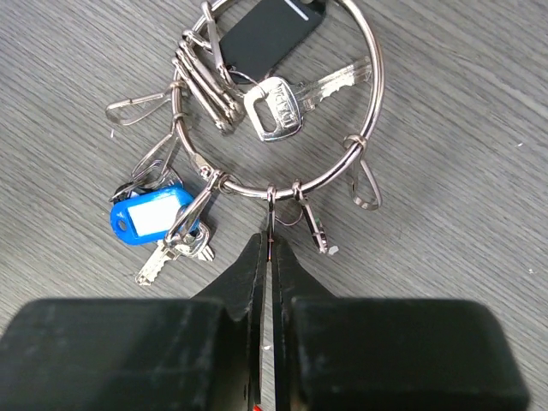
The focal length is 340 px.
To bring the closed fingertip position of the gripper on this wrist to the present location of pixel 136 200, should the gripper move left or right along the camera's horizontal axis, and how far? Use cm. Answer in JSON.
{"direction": "left", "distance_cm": 5.9}

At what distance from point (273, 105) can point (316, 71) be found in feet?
0.072

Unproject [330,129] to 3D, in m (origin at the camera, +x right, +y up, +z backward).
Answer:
(0.022, 0.031, -0.137)

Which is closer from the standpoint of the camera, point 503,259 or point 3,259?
point 503,259

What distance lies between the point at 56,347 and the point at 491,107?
14.9 cm

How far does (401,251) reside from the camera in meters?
0.145

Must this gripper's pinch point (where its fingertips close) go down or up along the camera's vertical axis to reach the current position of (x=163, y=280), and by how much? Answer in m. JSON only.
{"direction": "down", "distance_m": 0.020}

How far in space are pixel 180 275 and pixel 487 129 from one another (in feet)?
0.486

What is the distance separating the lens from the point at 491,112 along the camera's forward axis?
12.6cm

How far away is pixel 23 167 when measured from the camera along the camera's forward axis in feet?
0.541

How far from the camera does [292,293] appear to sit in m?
0.084

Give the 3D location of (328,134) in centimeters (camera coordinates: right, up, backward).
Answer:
(2.2, 2.9, -13.8)

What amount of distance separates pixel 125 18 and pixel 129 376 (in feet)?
0.502

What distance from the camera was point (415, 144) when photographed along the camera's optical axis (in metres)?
0.133

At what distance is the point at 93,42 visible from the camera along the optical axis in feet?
0.474

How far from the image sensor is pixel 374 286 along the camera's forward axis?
0.150 m

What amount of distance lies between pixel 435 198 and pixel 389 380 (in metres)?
0.122

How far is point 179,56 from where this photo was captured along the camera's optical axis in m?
0.133

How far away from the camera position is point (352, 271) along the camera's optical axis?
150 millimetres

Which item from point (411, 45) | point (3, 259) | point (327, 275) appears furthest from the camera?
point (3, 259)

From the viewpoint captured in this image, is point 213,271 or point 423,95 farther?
point 213,271

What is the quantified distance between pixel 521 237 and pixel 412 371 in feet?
0.450

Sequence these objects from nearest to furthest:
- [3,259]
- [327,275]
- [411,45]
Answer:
[411,45], [327,275], [3,259]

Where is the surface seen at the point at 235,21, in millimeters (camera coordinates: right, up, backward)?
(-16, 73, -133)

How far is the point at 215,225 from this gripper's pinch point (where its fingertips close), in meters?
0.027

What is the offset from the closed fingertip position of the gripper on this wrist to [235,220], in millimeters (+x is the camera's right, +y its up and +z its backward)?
(-16, 11, -4)
